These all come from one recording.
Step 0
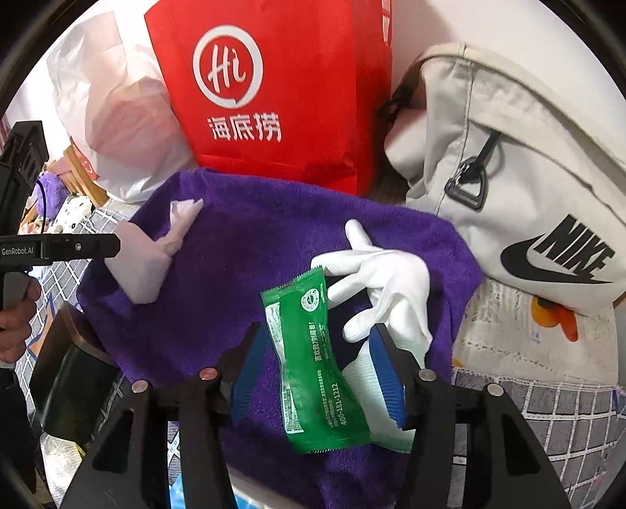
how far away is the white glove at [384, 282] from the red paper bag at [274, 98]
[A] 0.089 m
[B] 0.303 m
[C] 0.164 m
C
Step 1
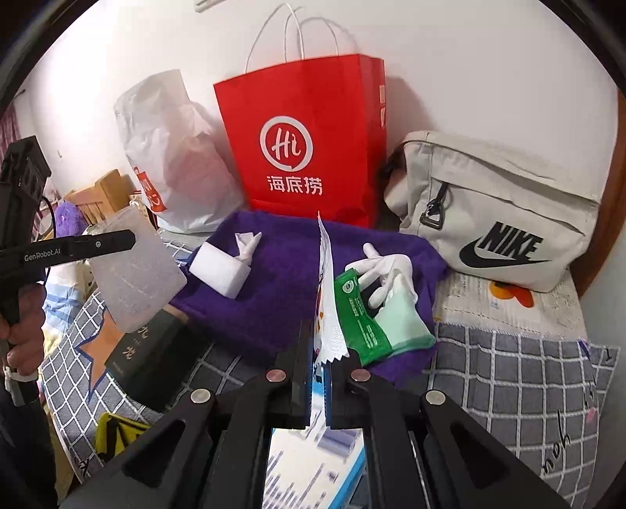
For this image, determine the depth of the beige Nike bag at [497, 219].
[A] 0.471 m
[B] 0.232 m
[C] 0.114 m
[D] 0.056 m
B
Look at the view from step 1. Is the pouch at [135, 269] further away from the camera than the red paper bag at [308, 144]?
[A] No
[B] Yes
A
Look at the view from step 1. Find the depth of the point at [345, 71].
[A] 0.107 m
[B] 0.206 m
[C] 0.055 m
B
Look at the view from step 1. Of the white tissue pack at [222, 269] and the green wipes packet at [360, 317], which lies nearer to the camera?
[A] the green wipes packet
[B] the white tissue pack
A
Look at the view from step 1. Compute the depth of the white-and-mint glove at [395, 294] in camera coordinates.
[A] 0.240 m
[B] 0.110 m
A
